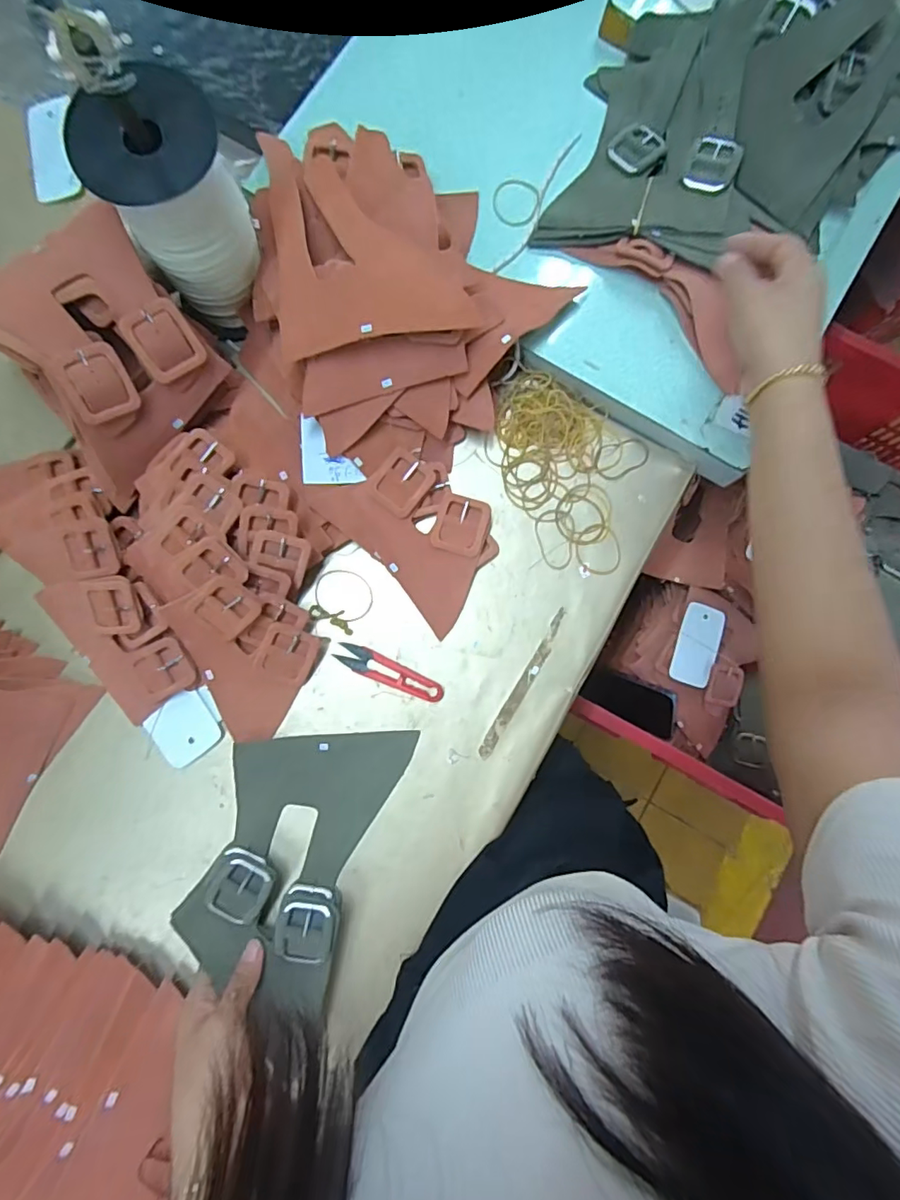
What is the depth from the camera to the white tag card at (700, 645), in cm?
69.8
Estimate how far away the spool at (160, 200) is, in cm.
43.2
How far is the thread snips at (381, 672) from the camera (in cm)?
48.2
